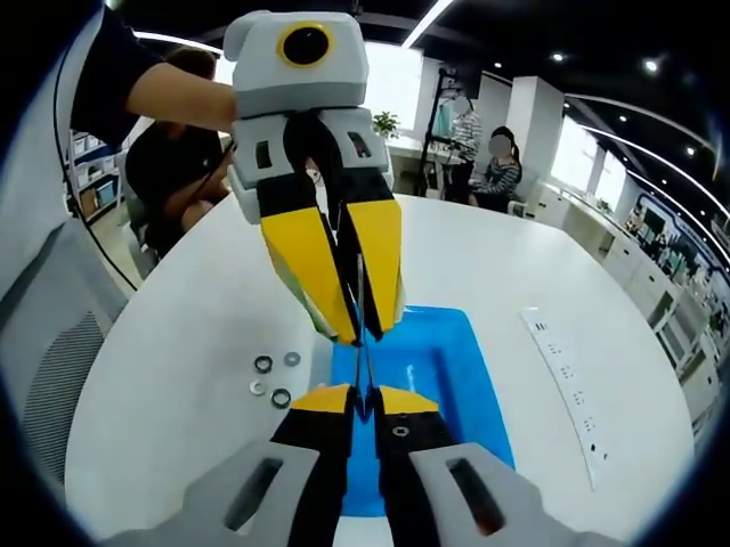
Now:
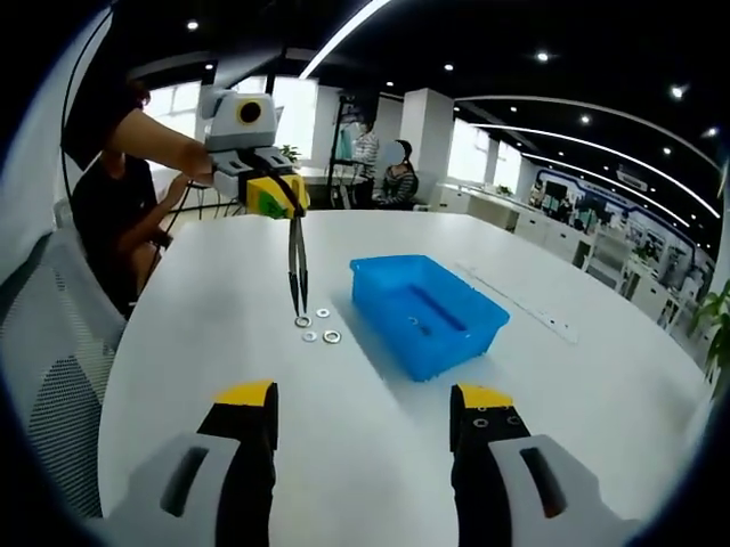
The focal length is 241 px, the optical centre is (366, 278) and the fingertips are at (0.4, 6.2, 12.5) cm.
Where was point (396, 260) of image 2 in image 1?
[432, 312]
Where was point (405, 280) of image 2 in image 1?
[432, 339]
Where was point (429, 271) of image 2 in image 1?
[460, 336]
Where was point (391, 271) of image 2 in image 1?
[422, 325]
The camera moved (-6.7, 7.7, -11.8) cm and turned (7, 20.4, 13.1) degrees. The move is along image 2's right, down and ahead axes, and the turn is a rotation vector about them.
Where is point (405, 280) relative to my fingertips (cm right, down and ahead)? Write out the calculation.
Same point in image 1: (432, 339)
Lens distortion: small
With the camera's turn undone = (432, 339) rotated by (-7, -20.4, -13.1) degrees = (361, 361)
Disparity in y = 361 - 280 = 81 px
Pixels from centre = 361 - 278 = 83 px
Depth = (focal length * move down - pixels from centre * move ahead) / disparity = (241 * 7.7 - 83 * (-11.8)) / 81 = (1855.7 - (-979.4)) / 81 = 2835.1 / 81 = 35.0 cm
Right of the camera ≈ 5.8 cm
Down from the camera ≈ 0.4 cm
Offset = (right, down, depth) - fingertips = (5.8, 0.4, 35.0) - (0.4, 6.2, 12.5) = (5.4, -5.8, 22.5) cm
Would closing now pinch that exact spot? no
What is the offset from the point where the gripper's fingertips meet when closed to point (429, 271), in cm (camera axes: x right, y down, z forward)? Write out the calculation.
Same point in image 1: (460, 336)
Lens distortion: small
With the camera's turn undone = (460, 336) rotated by (-7, -20.4, -13.1) degrees = (385, 350)
Disparity in y = 350 - 271 = 79 px
Pixels from centre = 350 - 278 = 72 px
Depth = (focal length * move down - pixels from centre * move ahead) / disparity = (241 * 7.7 - 72 * (-11.8)) / 79 = (1855.7 - (-849.6)) / 79 = 2705.3 / 79 = 34.2 cm
Right of the camera ≈ 9.2 cm
Down from the camera ≈ -0.9 cm
Offset = (right, down, depth) - fingertips = (9.2, -0.9, 34.2) - (0.4, 6.2, 12.5) = (8.8, -7.1, 21.7) cm
Would closing now pinch that exact spot? no
